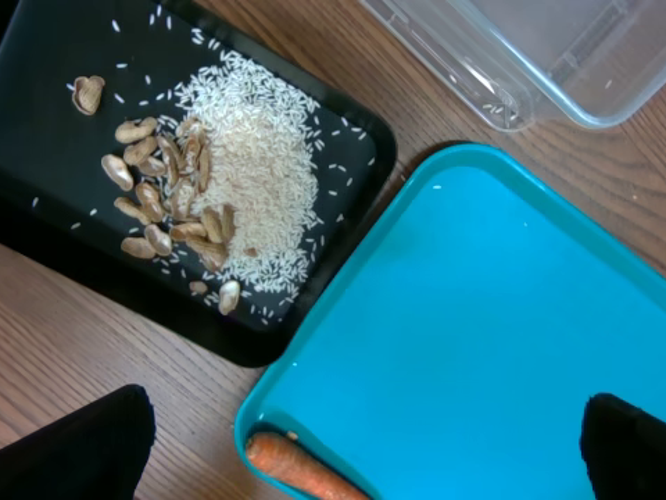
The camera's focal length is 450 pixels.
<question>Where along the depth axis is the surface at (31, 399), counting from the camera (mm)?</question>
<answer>358</answer>
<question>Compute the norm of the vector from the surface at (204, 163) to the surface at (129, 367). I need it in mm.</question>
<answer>166</answer>
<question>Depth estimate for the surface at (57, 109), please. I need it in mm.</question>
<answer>312</answer>
